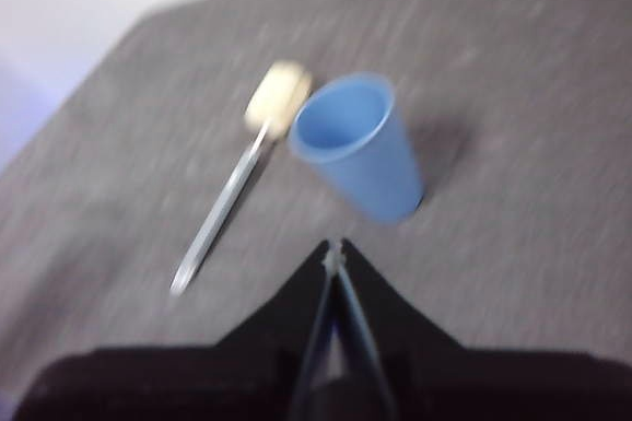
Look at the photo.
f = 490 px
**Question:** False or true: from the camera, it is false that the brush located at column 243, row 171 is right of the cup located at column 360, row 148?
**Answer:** true

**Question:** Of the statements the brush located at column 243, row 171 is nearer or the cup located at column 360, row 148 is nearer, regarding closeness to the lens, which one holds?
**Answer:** the cup is nearer

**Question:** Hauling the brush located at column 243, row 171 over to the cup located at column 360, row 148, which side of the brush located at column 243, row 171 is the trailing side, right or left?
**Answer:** left

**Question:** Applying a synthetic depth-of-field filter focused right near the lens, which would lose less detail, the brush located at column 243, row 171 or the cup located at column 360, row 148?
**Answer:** the cup

